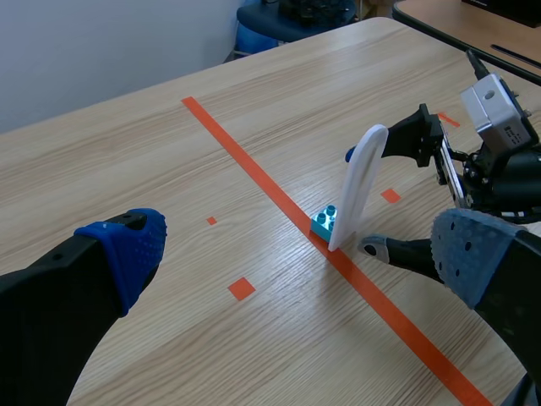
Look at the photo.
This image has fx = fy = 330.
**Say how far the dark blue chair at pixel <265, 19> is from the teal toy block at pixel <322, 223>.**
140.2 cm

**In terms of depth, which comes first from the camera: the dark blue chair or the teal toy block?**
the teal toy block

